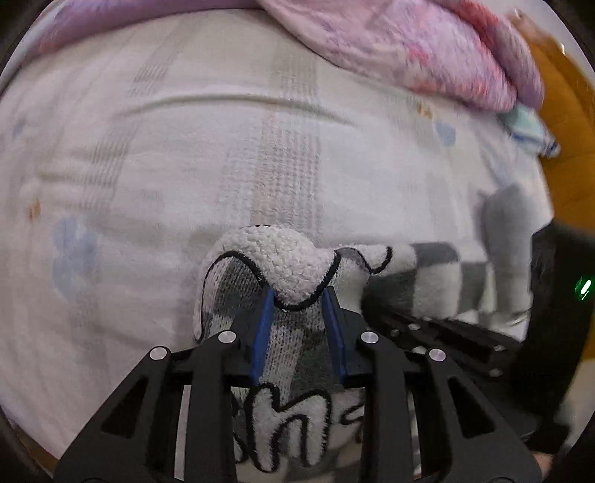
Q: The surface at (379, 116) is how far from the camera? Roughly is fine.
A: The surface at (379, 116) sits about 29 cm away.
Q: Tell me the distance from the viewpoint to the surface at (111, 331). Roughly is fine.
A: Approximately 15 cm.
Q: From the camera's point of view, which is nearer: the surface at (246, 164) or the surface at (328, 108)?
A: The nearer one is the surface at (246, 164).
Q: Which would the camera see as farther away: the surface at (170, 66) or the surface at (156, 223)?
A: I'd go with the surface at (170, 66).
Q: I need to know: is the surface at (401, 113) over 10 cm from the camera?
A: yes
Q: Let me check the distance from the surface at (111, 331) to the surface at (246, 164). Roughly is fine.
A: Approximately 22 cm.
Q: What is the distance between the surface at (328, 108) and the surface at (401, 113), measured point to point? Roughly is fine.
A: About 14 cm, straight-line.
